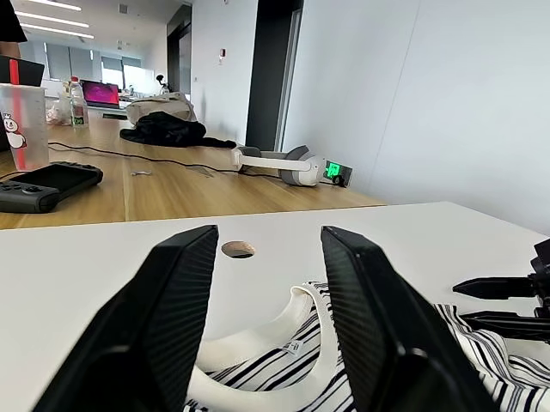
### Say the depth of the spot at 158,212. (Unit: cm) Leave out the unit.
46.1

### For this image, is the camera closer to the spot at 15,164 or not, when compared with the spot at 149,217?
no

### Range to the spot at 210,384, in cm? Leave out the unit.
17.0

### How far from the spot at 15,164 is the spot at 158,212, in cm? Leave out the unit.
35.1

### The spot at 227,344 is how far from the camera, in cm? Leave out the unit.
20.2

### Give the depth of the spot at 182,173 relative to the camera. (Unit: cm) Leave out the unit.
72.4

### Say the depth of the spot at 334,252. (Unit: cm) Leave out the unit.
8.7

